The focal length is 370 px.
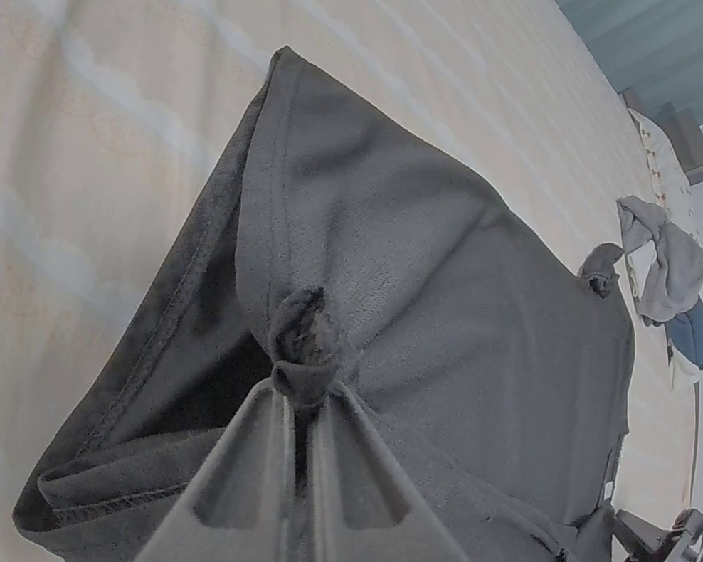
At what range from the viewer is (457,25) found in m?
0.347

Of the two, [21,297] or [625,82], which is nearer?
[21,297]

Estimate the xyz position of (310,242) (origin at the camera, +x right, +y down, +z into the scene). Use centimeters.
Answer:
(-1.8, -1.7, 16.7)

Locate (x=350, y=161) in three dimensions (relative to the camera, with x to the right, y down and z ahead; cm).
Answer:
(0.0, -6.4, 19.1)

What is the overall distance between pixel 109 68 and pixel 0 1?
0.225ft

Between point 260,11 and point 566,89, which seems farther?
point 566,89

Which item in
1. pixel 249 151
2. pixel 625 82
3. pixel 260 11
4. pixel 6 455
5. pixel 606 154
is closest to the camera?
pixel 6 455

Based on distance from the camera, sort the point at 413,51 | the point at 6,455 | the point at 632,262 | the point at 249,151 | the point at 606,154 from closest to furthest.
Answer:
the point at 6,455
the point at 249,151
the point at 413,51
the point at 632,262
the point at 606,154

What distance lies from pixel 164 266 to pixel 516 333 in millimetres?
257

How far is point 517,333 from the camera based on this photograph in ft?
0.947

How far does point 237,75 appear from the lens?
0.554ft

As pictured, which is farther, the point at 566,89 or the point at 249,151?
the point at 566,89

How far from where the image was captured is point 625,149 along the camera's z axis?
85.9 centimetres

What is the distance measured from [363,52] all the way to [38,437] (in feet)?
0.949

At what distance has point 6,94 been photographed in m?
0.097

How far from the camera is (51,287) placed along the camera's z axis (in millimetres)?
111

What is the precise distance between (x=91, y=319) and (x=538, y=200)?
404 mm

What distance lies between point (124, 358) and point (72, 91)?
11.5 cm

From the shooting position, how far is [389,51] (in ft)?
0.841

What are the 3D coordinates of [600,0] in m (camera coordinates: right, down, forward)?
(1.029, -1.006, 1.037)

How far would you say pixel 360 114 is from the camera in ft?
0.658

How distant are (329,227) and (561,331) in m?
0.282

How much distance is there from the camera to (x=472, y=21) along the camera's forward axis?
15.00 inches
